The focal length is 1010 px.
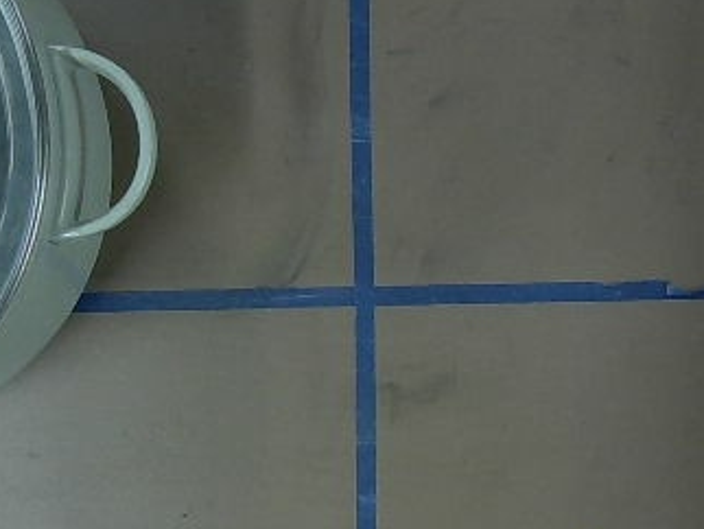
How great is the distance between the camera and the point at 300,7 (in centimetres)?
50.2

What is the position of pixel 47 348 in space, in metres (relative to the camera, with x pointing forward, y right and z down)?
(0.499, -0.152, 0.042)

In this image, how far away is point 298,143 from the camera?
504 mm

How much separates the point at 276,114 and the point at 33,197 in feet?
0.539

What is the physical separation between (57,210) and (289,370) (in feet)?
0.553

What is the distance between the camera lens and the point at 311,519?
509 millimetres

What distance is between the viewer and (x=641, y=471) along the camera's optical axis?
51.8cm

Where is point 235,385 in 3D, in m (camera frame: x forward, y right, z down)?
(0.505, -0.059, 0.061)

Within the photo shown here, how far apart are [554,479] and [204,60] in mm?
275

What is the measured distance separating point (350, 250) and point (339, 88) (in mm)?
80

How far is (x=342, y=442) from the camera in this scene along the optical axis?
1.671 ft

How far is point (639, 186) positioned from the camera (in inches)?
20.24

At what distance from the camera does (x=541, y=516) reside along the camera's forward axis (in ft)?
1.693

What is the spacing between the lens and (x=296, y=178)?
50.4cm

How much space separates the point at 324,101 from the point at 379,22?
47 millimetres

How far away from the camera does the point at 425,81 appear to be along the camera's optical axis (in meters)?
0.506

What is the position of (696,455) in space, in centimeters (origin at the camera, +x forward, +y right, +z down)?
(52.0, 17.8, 9.9)

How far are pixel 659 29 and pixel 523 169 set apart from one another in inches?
3.78
